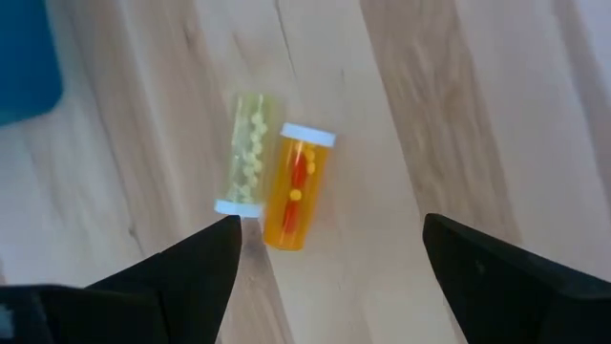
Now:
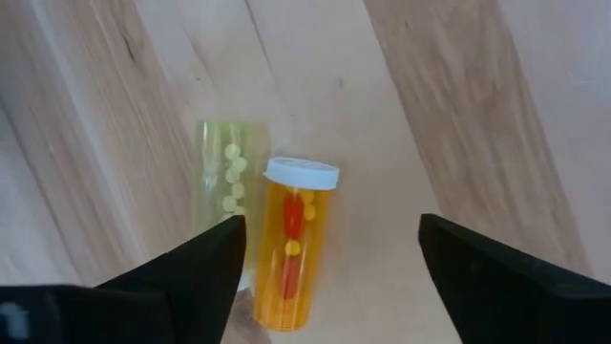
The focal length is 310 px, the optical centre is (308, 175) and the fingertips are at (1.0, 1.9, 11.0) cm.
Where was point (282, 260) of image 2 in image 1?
[287, 204]
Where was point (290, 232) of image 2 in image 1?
[295, 183]
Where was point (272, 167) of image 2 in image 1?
[287, 127]
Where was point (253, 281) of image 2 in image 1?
[265, 214]
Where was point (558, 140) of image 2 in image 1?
[500, 129]
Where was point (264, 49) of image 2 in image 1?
[287, 45]
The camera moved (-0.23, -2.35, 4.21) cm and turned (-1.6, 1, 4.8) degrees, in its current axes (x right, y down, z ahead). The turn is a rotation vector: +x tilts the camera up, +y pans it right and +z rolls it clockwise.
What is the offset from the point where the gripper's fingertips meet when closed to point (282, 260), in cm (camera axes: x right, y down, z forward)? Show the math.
Same point in image 1: (287, 204)
Lens distortion: small
With the camera's turn undone = (287, 204) rotated by (1.6, -1, -4.8) degrees = (284, 197)
Disparity in y = 197 - 260 = -63 px
Pixels from centre = 197 - 175 = 22 px
Depth = (focal length × move down - pixels from centre × move ahead) / disparity = (310 × (-2.35) - 22 × 4.21) / (-63) = (-728.5 - 92.62) / (-63) = -821.12 / (-63) = 13.0 cm
Right of the camera = (x - centre x) × depth / focal length = (282 - 308) × 13.0 / 310 = -1.1 cm
Down from the camera = (y - centre y) × depth / focal length = (260 - 175) × 13.0 / 310 = 3.6 cm
From the fingertips = (right, down, depth) - fingertips = (-1.1, 3.6, 13.0) - (1.0, 1.9, 11.0) = (-2.1, 1.7, 2.0) cm
Would the fingertips close on that exact spot? no
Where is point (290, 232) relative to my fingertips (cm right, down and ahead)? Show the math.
Same point in image 1: (295, 183)
Lens distortion: small
With the camera's turn undone = (295, 183) rotated by (1.6, -1, -4.8) degrees = (290, 176)
Disparity in y = 176 - 232 = -56 px
Pixels from centre = 176 - 175 = 1 px
Depth = (focal length × move down - pixels from centre × move ahead) / disparity = (310 × (-2.35) - 1 × 4.21) / (-56) = (-728.5 - 4.21) / (-56) = -732.71 / (-56) = 13.1 cm
Right of the camera = (x - centre x) × depth / focal length = (290 - 308) × 13.1 / 310 = -0.8 cm
Down from the camera = (y - centre y) × depth / focal length = (232 - 175) × 13.1 / 310 = 2.4 cm
From the fingertips = (right, down, depth) - fingertips = (-0.8, 2.4, 13.1) - (1.0, 1.9, 11.0) = (-1.8, 0.5, 2.1) cm
Would the fingertips close on that exact spot? no
